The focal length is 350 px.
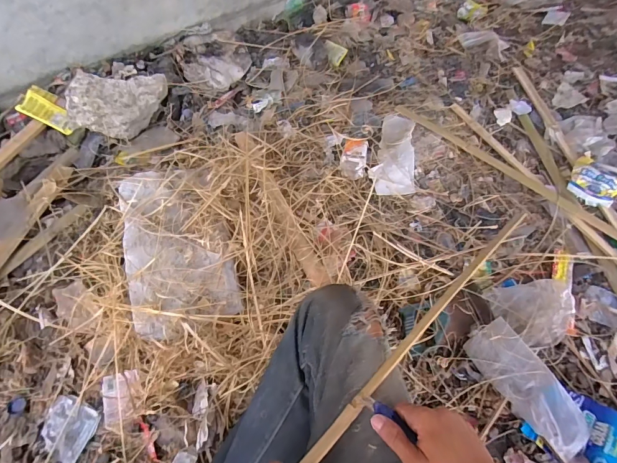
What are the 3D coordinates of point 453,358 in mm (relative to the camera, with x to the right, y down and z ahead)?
(299, 261, 719)

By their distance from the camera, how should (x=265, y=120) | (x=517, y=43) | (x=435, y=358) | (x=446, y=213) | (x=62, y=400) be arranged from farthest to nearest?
(x=517, y=43) → (x=265, y=120) → (x=446, y=213) → (x=435, y=358) → (x=62, y=400)

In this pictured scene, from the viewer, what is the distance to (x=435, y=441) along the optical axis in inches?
14.75

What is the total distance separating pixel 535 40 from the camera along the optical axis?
1.173 metres

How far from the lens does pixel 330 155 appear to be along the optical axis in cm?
92.3

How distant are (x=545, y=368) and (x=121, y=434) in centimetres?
79.0

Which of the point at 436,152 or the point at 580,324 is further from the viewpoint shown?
the point at 436,152

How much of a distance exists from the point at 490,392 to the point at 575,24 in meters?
1.261

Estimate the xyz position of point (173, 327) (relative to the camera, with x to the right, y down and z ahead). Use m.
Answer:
(-0.243, 0.173, 0.625)

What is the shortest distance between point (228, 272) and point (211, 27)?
2.684 ft

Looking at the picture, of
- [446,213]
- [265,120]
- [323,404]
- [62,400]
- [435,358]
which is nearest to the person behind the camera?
[323,404]

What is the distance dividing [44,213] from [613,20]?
1.767 metres

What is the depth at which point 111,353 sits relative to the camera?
0.620 metres

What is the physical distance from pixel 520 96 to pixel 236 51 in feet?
2.873

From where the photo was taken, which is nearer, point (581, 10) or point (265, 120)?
point (265, 120)

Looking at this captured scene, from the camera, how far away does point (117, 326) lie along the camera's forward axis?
2.070ft

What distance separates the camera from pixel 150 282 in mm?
650

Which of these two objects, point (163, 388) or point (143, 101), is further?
point (143, 101)

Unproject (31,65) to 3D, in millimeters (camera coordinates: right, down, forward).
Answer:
(-703, -420, 882)

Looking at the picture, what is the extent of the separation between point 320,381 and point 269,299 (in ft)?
0.817

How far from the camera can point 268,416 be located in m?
0.523

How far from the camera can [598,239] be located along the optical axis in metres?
0.831

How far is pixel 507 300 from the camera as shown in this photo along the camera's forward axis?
765 mm
